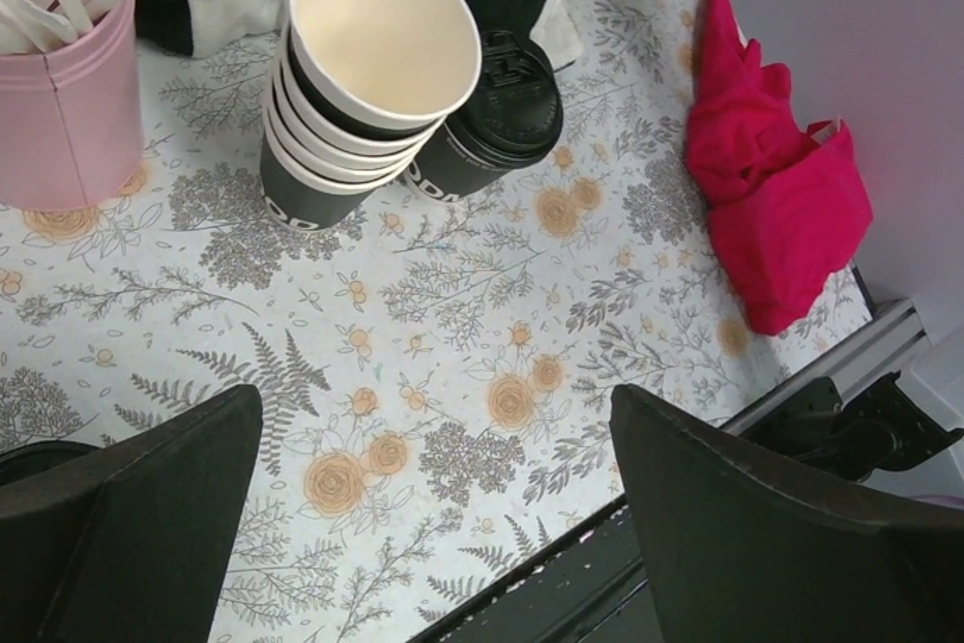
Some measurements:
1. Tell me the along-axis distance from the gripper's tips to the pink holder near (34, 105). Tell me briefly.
Still 14.7 cm.
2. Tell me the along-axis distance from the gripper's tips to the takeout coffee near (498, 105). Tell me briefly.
Still 25.2 cm.
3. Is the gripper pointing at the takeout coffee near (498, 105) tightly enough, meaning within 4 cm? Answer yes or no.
no
